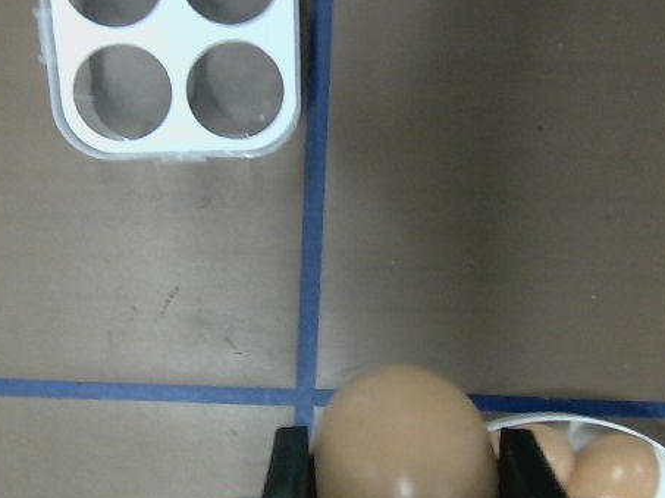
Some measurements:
the depth at the surface at <432, 94>?
around 0.304m
the depth at the surface at <449, 68>?
around 0.301m
the depth at the surface at <63, 495>?
around 0.363m
the depth at the square white four-cup egg tray located at <169, 27>?
around 0.271m
the depth at the brown egg located at <404, 475>?
around 0.135m
the depth at the surface at <173, 451>?
around 0.355m
how far apart the surface at <449, 68> and the square white four-cup egg tray located at <169, 27>
around 0.121m
From the camera, how far is the surface at <614, 422>?
around 0.347m
